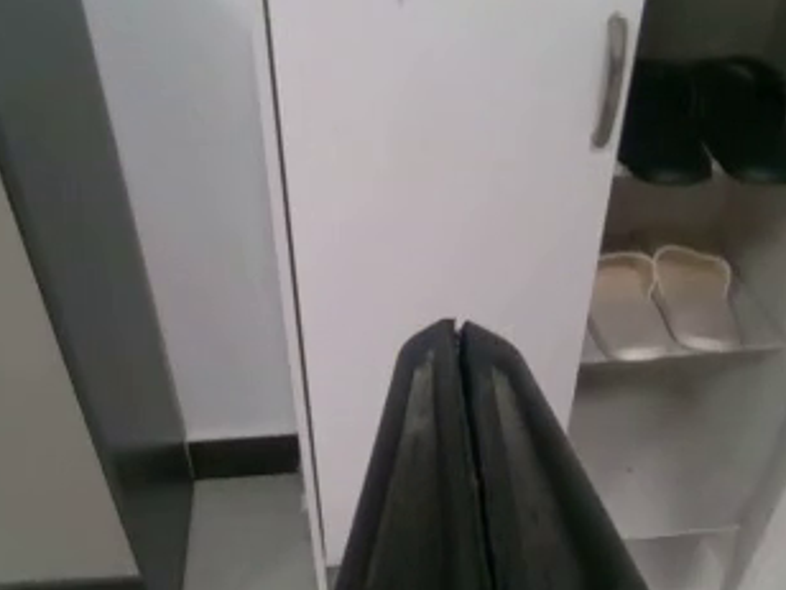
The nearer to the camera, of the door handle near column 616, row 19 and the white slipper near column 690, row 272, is the door handle.
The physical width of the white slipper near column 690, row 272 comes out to 71 millimeters.
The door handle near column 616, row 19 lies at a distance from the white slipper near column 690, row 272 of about 392 millimeters.
